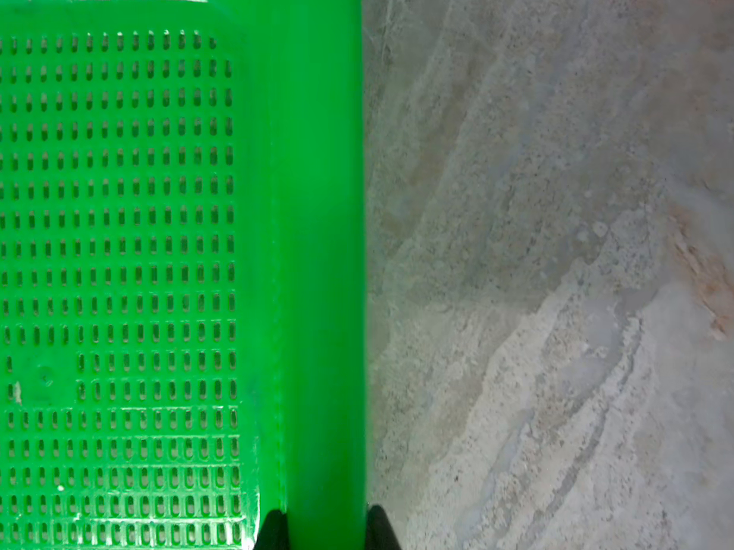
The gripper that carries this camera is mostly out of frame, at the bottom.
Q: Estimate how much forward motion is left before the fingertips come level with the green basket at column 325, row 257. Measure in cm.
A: 0.6cm
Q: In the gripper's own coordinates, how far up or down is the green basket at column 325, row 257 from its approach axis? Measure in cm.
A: up by 6.2cm
